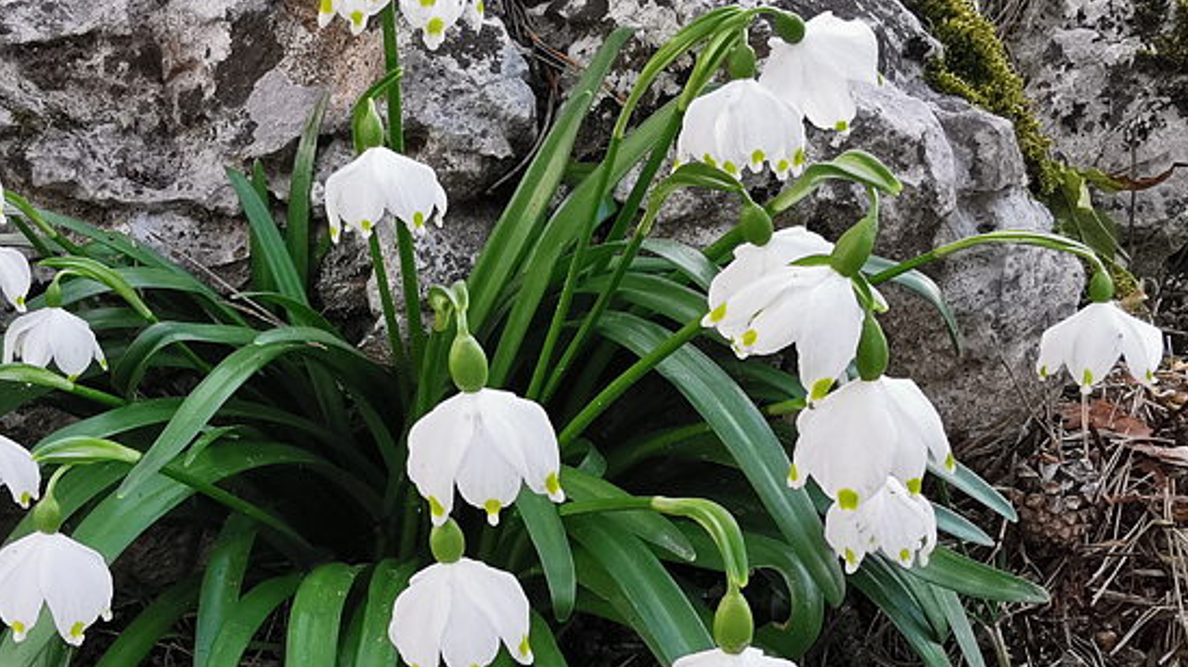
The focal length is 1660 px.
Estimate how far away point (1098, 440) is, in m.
0.759
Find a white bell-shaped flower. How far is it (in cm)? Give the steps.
Pixel: (868, 440)
Opposite edges: (790, 466), (941, 421)
Apparent span = √((941 - 790)² + (466 - 421)²) = 158 px
Real span ≈ 4.2 cm
Distance from the camera = focal length × real span / apparent span = 1660 × 4.2 / 158 = 44.1 cm
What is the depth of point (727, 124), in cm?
50.0
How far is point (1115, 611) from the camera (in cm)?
70.7
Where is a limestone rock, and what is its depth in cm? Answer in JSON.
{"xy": [889, 124], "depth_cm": 68.7}
